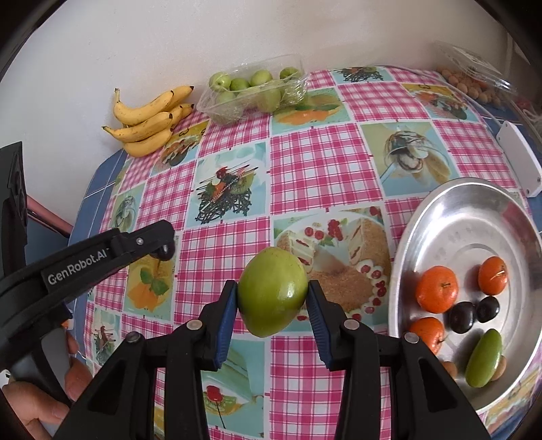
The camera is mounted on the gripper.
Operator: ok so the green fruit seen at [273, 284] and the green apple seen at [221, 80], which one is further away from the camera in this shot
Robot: the green apple
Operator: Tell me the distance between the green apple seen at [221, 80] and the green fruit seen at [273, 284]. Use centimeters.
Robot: 36.2 centimeters
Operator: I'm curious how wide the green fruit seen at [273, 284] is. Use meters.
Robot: 0.036 meters
